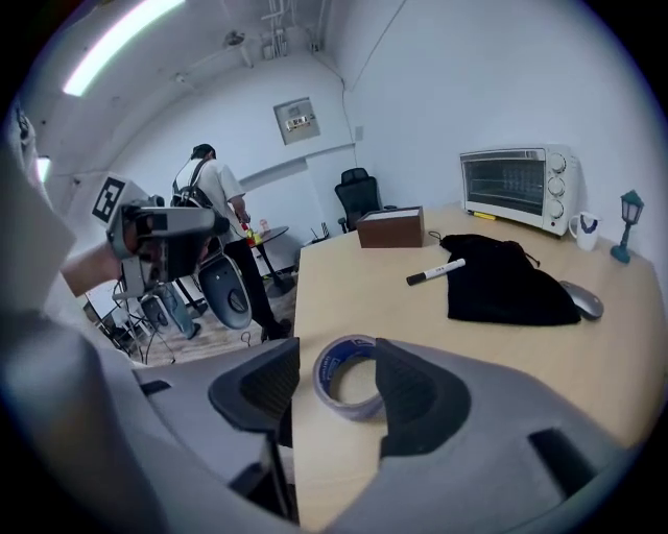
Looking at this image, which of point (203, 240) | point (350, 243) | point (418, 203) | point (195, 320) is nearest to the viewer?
point (203, 240)

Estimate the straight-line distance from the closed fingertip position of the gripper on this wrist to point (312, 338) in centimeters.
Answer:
17.4

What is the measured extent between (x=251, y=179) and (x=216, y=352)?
210.1cm

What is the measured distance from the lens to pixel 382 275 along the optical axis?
0.366m

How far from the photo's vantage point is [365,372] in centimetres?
17.9

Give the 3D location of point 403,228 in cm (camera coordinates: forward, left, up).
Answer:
(43.0, -19.8, 9.7)

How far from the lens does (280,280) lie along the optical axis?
201.8 cm

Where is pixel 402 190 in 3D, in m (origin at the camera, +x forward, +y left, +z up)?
(1.384, -0.655, 0.701)

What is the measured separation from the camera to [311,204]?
204.8cm

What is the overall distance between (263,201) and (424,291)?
7.216ft

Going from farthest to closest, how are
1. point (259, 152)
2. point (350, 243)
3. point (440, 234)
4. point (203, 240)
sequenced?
point (259, 152)
point (350, 243)
point (440, 234)
point (203, 240)

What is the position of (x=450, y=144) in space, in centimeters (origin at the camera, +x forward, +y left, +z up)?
(67.6, -68.6, 70.2)

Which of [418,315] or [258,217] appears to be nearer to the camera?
[418,315]

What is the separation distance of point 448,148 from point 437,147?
0.302ft

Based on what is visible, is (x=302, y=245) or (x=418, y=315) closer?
(x=418, y=315)

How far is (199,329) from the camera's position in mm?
1683

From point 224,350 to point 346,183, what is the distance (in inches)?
90.95

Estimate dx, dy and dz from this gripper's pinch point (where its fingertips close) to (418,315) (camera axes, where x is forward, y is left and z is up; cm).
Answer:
(12.9, -14.4, -3.5)

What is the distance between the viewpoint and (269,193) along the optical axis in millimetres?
1915

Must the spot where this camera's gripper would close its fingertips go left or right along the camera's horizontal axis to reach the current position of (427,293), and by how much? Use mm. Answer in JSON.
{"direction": "right", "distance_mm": 182}

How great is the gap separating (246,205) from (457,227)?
2292 mm

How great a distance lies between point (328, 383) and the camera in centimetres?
17.1

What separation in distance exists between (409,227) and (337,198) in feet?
5.875

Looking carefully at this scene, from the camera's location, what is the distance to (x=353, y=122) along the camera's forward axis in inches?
61.58

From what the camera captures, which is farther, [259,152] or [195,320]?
[195,320]

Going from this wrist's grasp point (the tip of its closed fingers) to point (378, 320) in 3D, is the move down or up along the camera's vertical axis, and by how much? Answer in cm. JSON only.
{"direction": "down", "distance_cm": 4.7}

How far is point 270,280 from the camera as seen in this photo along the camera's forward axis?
2288 millimetres
